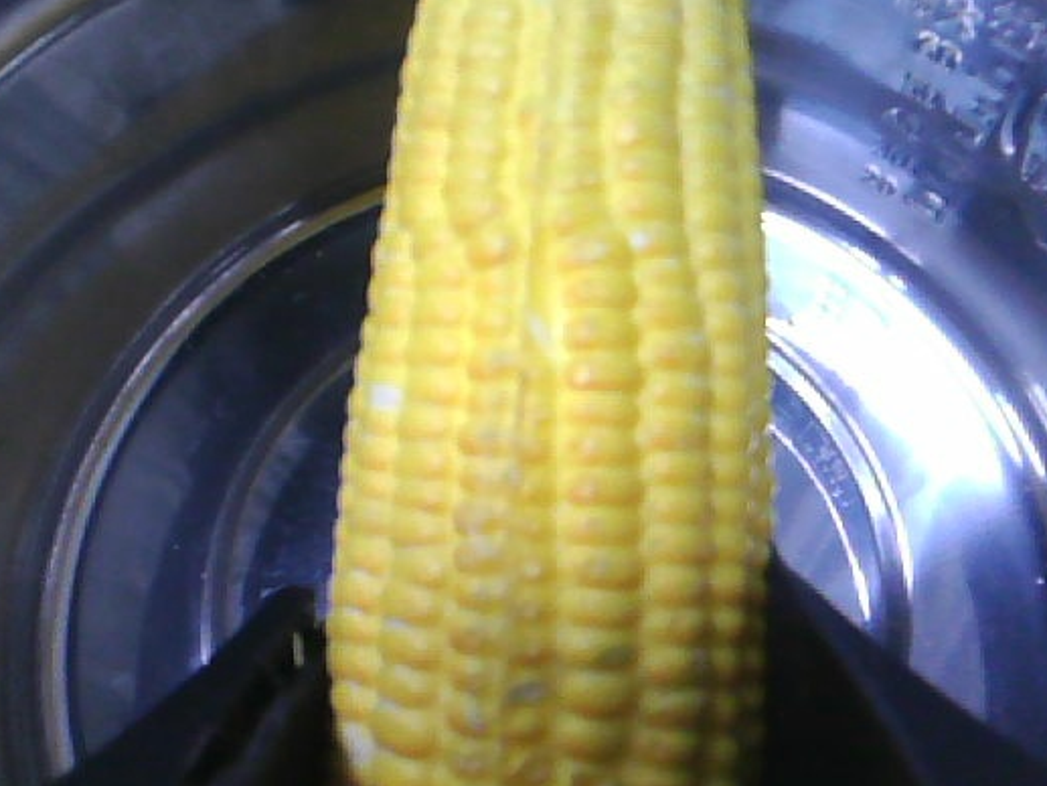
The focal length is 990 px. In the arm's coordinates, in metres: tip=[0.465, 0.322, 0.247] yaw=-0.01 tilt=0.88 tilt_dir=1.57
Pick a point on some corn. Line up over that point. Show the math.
Corn: at (555, 385)
Going straight down, the gripper lands at: (543, 655)
Gap right in the image ≈ 0.002 m
Gap up in the image ≈ 0.014 m
Image right, in the arm's axes = (cos(yaw), sin(yaw)) = (cos(-0.01), sin(-0.01)) = (1.000, -0.010)
Image up, in the arm's axes = (-sin(yaw), cos(yaw)) = (0.010, 1.000)
Move = gap right × image right + gap up × image up = 0.002 × (1.000, -0.010) + 0.014 × (0.010, 1.000) = (0.002, 0.014) m
Target = tip + move = (0.465, 0.322) + (0.002, 0.014) = (0.467, 0.336) m
Length of the move = √(0.002² + 0.014²) = 0.014 m
Already lined up (within 0.02 m)? 0.014 < 0.02, so yes
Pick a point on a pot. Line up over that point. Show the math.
Pot: at (122, 325)
Going straight down, the gripper lands at: (543, 655)
Gap right in the image ≈ -0.078 m
Gap up in the image ≈ 0.072 m
Image right, in the arm's axes = (cos(yaw), sin(yaw)) = (cos(-0.01), sin(-0.01)) = (1.000, -0.010)
Image up, in the arm's axes = (-sin(yaw), cos(yaw)) = (0.010, 1.000)
Move = gap right × image right + gap up × image up = -0.078 × (1.000, -0.010) + 0.072 × (0.010, 1.000) = (-0.077, 0.073) m
Target = tip + move = (0.465, 0.322) + (-0.077, 0.073) = (0.388, 0.395) m
Length of the move = √((-0.077)² + 0.073²) = 0.106 m
Already lined up (within 0.02 m)? 0.106 ≥ 0.02, so no
